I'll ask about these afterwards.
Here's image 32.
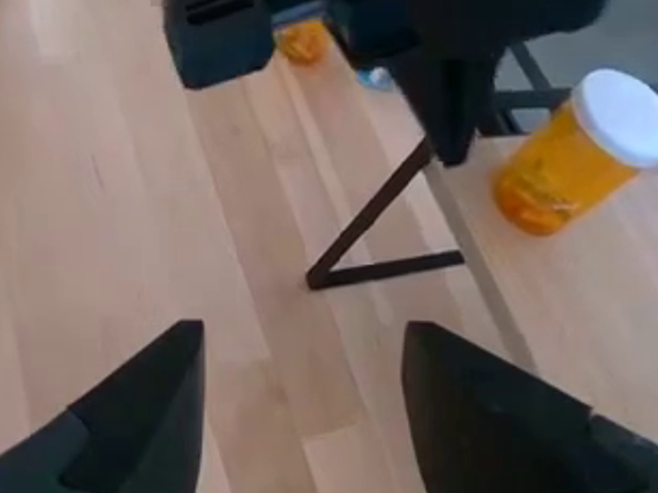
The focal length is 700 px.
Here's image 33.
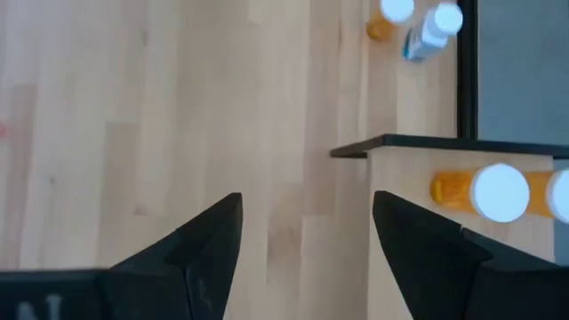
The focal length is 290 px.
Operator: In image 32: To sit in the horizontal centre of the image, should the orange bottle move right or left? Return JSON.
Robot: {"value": "left"}
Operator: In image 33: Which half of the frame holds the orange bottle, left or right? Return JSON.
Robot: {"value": "right"}
